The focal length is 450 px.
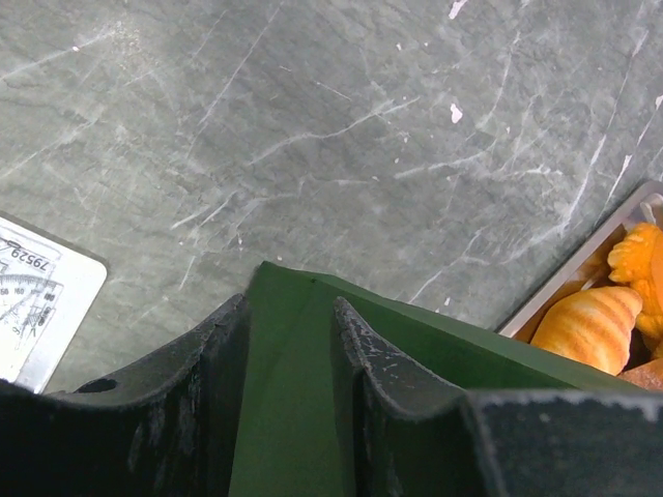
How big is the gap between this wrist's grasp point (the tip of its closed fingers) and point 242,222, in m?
0.119

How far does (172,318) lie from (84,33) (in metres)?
0.151

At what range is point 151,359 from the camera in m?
0.089

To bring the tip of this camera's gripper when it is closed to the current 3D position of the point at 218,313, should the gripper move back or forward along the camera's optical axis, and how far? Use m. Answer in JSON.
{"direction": "back", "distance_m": 0.027}

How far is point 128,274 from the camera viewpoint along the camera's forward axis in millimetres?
230

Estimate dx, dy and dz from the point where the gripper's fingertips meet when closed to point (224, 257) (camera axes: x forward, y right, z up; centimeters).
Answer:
(10.4, -4.7, 1.3)

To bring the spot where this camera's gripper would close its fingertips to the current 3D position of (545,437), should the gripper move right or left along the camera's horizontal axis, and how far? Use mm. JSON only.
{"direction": "right", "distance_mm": 30}

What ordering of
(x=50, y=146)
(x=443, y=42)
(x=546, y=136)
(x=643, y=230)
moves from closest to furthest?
(x=50, y=146)
(x=443, y=42)
(x=546, y=136)
(x=643, y=230)

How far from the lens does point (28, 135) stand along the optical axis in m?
0.204

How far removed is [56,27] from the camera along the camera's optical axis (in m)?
0.206

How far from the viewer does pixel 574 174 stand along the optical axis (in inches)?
15.35

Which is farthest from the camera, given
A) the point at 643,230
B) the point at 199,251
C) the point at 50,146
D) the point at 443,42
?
the point at 643,230

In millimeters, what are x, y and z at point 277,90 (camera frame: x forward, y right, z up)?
(260, -32, 92)

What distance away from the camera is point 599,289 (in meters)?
0.389

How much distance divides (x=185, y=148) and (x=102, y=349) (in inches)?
4.54

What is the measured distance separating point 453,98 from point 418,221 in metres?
0.091

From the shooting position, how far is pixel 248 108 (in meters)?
0.253

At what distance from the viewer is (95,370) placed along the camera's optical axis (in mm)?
225

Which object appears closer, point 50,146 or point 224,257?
point 50,146

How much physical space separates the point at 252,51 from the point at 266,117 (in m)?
0.037

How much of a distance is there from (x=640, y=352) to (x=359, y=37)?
0.403 meters

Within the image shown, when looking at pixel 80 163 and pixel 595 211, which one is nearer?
pixel 80 163

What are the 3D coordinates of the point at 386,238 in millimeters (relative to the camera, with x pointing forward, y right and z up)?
(304, 37, 7)

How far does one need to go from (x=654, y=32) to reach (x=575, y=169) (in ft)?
0.535

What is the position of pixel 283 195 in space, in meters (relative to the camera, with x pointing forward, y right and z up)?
(0.267, -0.029, 0.032)

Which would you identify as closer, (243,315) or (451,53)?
(243,315)

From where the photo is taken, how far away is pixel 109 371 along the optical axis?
228 millimetres
